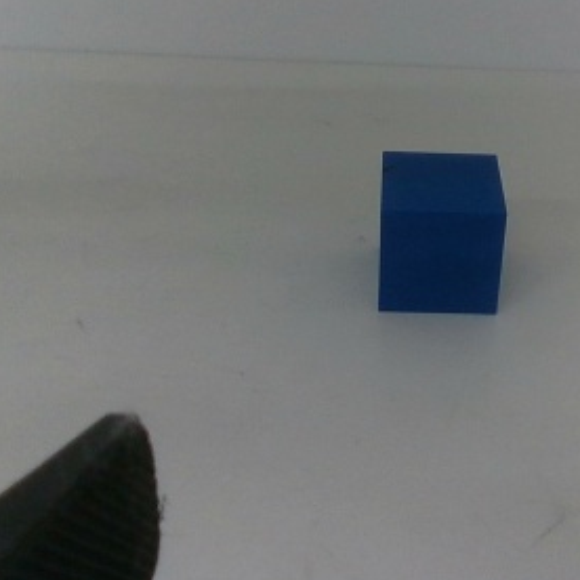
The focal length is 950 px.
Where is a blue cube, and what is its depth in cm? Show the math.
Position in the image: (442, 234)
Endpoints: (441, 311), (445, 153)
Span in the image = √((445 − 441)² + (311 − 153)²) = 158 px
Real span ≈ 6.8 cm
Depth = focal length × real span / span in the image = 950 × 6.8 / 158 = 40.9 cm
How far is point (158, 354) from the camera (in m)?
0.375
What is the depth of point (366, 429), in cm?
34.2
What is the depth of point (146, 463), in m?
0.112
